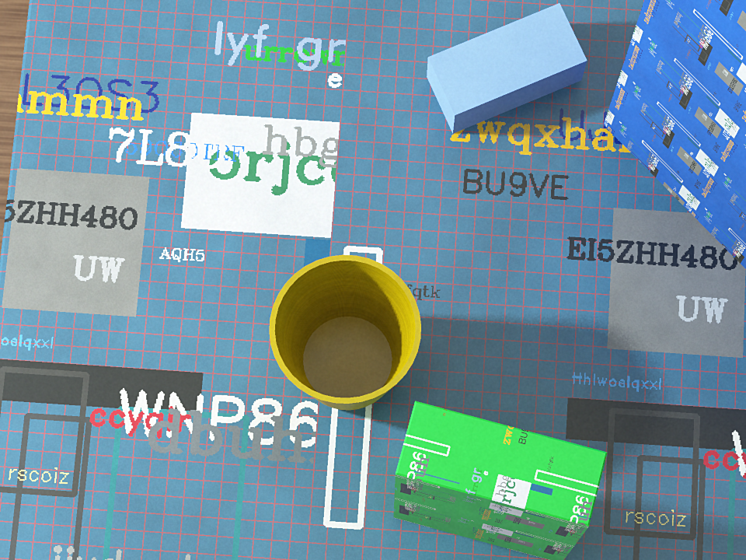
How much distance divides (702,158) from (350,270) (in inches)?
7.75

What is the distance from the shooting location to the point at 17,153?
49.21 inches

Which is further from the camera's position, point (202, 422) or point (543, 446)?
point (202, 422)

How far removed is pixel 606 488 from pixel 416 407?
198 mm

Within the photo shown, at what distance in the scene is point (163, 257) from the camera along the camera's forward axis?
123.5 centimetres

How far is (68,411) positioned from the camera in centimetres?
121.5

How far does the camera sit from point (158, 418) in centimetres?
121.3

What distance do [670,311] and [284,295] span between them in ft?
0.757

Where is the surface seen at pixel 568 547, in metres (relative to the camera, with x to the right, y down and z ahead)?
(0.101, 0.139, 1.126)

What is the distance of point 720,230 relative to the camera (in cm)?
121.8

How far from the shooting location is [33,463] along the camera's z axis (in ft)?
3.963

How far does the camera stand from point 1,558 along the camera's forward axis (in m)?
1.196

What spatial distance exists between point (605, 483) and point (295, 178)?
247 mm

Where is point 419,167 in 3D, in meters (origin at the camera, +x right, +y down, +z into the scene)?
(0.027, -0.065, 1.247)

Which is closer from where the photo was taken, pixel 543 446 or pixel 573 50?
pixel 543 446

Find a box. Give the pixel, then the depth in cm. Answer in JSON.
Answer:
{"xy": [496, 482], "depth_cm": 103.9}

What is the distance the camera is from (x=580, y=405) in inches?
47.81
